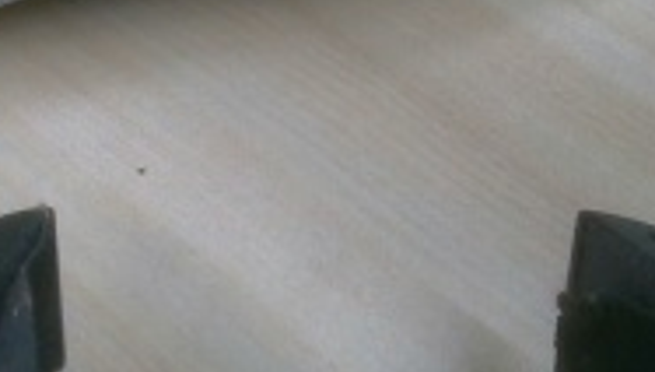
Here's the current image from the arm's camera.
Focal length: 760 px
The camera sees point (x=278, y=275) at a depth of 5.1 inches.
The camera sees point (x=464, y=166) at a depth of 5.5 inches.
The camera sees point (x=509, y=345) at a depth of 5.0 inches.
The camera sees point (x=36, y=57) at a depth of 5.6 inches.
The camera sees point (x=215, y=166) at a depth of 5.3 inches.
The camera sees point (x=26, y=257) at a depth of 3.1 inches.
